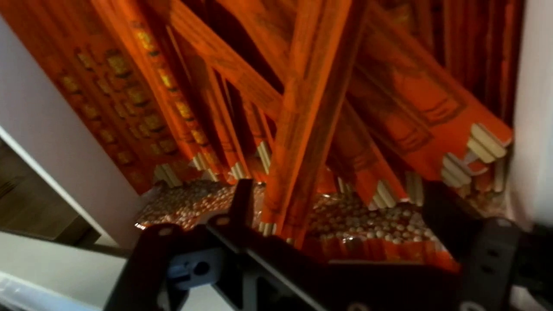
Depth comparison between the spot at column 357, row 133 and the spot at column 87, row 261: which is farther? spot at column 87, row 261
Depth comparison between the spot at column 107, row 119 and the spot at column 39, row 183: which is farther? spot at column 39, row 183
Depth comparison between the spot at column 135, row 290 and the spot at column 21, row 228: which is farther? spot at column 21, row 228
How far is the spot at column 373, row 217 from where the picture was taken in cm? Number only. 20.6
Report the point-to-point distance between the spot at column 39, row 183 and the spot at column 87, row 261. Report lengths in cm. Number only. 27.3
